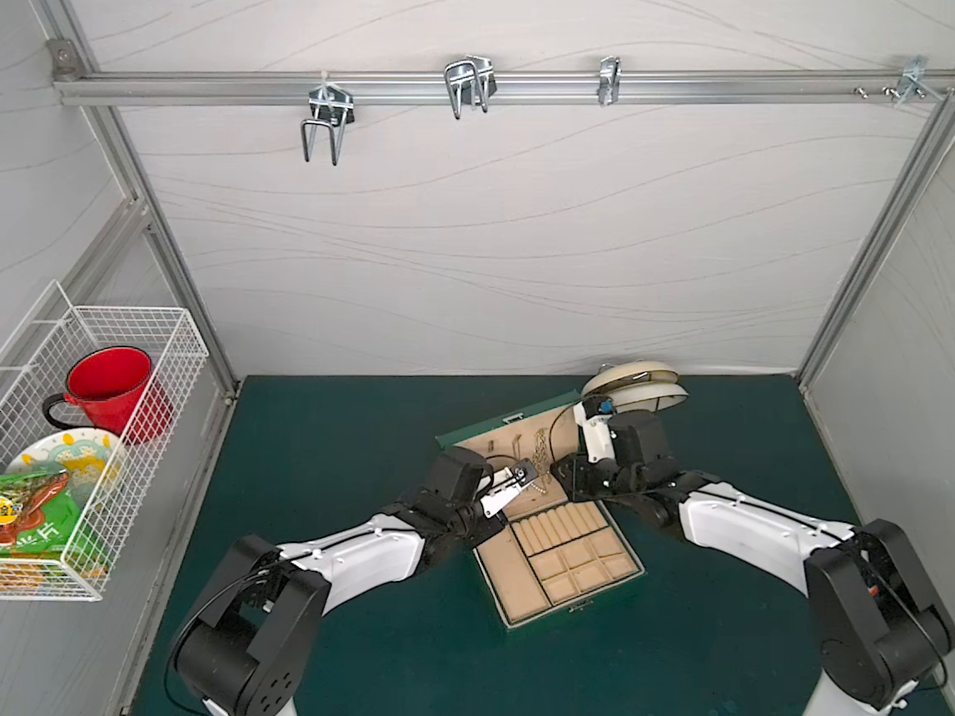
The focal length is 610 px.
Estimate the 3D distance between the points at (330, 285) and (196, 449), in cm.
42.0
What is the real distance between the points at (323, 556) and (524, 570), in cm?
43.7
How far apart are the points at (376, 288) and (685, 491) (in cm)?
67.3
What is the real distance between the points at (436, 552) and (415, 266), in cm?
58.2
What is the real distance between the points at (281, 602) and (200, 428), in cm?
82.6
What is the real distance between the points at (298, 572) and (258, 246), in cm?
71.4
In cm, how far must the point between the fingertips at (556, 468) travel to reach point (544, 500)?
7.5
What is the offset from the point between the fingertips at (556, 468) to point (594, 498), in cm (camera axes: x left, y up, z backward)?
-4.5, -3.7, 8.4
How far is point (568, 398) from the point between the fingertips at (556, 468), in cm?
10.9
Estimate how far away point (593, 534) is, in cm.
95.2
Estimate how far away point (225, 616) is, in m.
0.490
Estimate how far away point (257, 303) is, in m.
1.115
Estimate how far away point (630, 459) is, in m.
0.752
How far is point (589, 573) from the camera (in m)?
0.918
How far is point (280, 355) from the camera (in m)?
1.219
